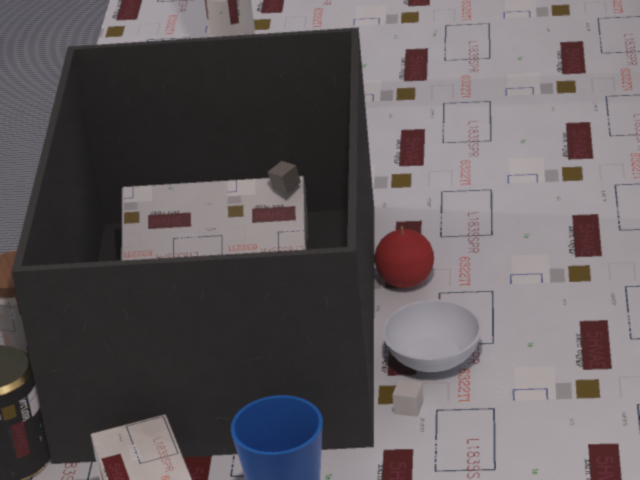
Input: From the camera, how far is the block located at x=408, y=398? Tell me briefly.
Output: Somewhere near 1.92 m.
Input: Along the viewing direction, how far away is the box located at x=212, y=219? Tell me briefly.
Output: I'd estimate 2.12 m.
Input: Which of the surface at x=322, y=371 or the surface at x=501, y=162 is the shorter distance from the camera? Tell me briefly.
Output: The surface at x=322, y=371 sits closer.
Input: Which object, the surface at x=306, y=443 or the bowl located at x=432, y=334, has more distance to the camera? Tell me briefly.
Output: The bowl located at x=432, y=334 is farther.
Input: Check: the cube located at x=284, y=177 nearer than 2.7 m to camera?
Output: yes
